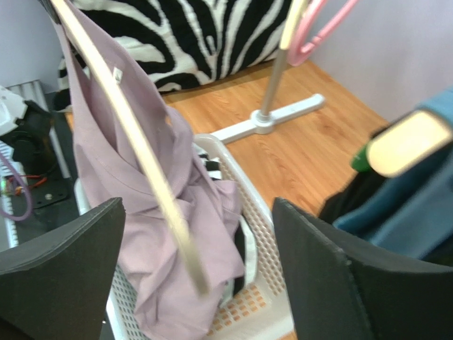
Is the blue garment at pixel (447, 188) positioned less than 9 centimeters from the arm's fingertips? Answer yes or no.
No.
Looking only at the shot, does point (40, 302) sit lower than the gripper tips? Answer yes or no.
Yes.
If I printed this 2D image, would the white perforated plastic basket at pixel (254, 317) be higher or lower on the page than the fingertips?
Lower.
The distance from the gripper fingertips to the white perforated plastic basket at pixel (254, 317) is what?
Approx. 40.1 centimeters.
